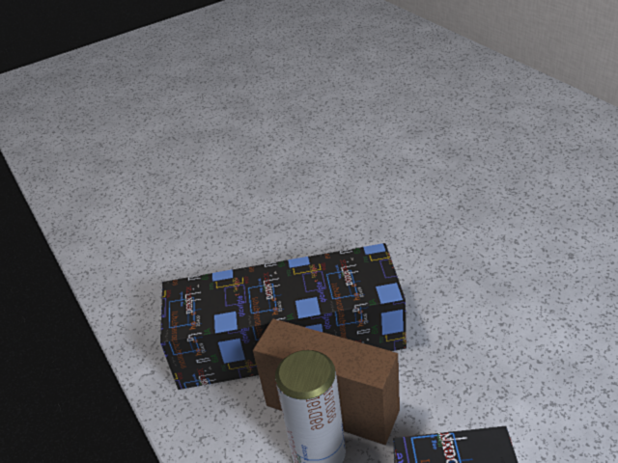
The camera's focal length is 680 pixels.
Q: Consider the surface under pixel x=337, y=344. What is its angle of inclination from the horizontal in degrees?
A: Approximately 0°
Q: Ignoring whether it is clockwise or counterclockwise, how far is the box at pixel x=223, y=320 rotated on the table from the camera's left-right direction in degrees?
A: Approximately 8°
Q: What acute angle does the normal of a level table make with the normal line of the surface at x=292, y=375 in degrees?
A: Approximately 0°
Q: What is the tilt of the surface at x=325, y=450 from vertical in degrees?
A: Approximately 0°
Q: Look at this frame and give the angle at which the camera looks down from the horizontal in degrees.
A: Approximately 40°
